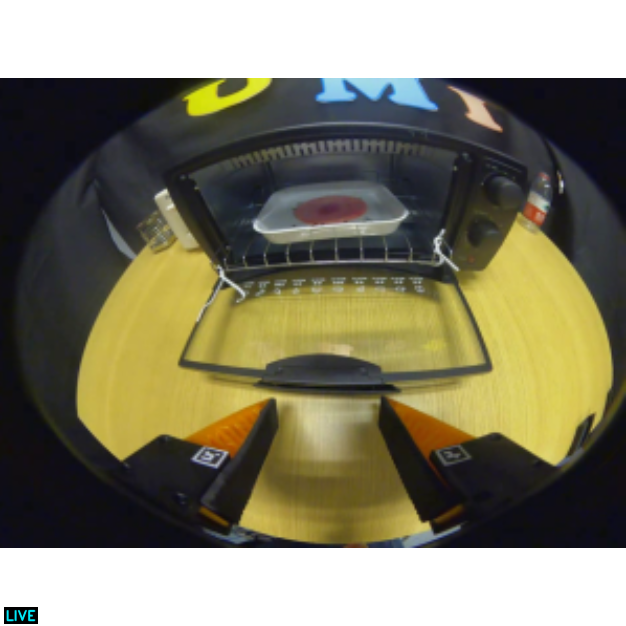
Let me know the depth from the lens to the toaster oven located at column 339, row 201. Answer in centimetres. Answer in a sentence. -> From the lens, the toaster oven located at column 339, row 201 is about 20.0 centimeters away.
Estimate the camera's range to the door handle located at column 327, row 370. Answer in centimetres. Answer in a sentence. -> Seen from the camera, the door handle located at column 327, row 370 lies at a depth of 13.6 centimeters.
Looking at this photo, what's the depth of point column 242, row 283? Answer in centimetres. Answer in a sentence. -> Point column 242, row 283 appears at a camera distance of 25.0 centimeters.
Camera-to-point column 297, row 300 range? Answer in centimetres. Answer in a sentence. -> The distance between the lens and point column 297, row 300 is 22.3 centimeters.
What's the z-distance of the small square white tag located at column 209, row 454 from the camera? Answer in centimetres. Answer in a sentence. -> The camera's distance to the small square white tag located at column 209, row 454 comes out to 6.2 centimeters.
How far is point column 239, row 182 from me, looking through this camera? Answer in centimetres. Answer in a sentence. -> From the lens, point column 239, row 182 is about 22.2 centimeters away.
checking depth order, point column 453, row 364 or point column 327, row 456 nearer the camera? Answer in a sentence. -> Measured from the camera, the closer of point column 453, row 364 and point column 327, row 456 is point column 327, row 456.
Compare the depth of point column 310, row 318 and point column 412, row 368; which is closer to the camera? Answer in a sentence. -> Of point column 310, row 318 and point column 412, row 368, the shallower in depth is point column 412, row 368.
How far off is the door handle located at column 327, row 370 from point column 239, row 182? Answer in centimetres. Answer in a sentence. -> The actual distance between point column 239, row 182 and the door handle located at column 327, row 370 is close to 27.9 centimeters.
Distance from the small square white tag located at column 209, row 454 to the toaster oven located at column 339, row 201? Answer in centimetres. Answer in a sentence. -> The real-world distance between the toaster oven located at column 339, row 201 and the small square white tag located at column 209, row 454 is approximately 25.6 centimeters.
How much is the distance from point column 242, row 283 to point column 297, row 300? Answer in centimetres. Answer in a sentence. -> Point column 242, row 283 and point column 297, row 300 are 8.0 centimeters apart.
